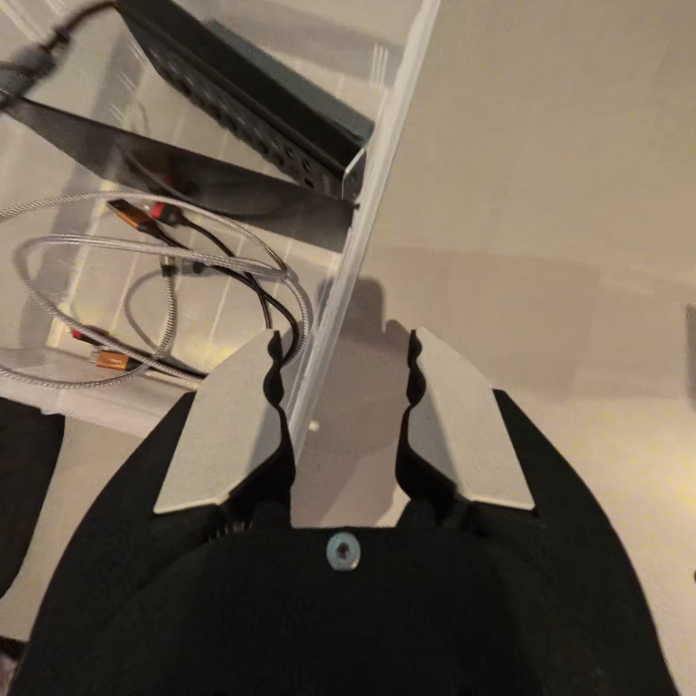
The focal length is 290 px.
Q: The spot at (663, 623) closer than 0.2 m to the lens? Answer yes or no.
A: no
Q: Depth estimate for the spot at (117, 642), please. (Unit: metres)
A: Roughly 0.041 m.
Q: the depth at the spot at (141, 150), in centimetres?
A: It's roughly 15.3 cm from the lens.
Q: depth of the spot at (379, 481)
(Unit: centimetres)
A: Depth: 21.9 cm.
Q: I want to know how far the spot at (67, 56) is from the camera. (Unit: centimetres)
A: I'd estimate 17.3 cm.
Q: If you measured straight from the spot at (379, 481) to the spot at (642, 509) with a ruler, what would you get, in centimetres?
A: 23.7 cm
